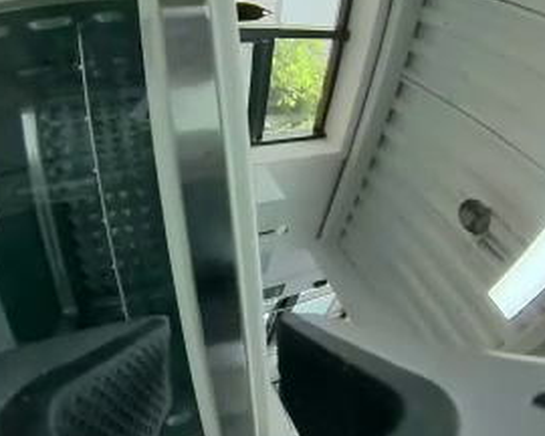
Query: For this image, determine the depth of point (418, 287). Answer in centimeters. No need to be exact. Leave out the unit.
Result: 259
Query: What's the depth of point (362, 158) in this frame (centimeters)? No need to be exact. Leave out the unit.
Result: 270
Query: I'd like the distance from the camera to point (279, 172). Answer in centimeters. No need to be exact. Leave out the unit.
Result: 257
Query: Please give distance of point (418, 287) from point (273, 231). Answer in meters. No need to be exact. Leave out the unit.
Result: 1.38
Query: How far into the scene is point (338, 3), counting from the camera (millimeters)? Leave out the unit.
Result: 2015
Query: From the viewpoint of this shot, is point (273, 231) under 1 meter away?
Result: No
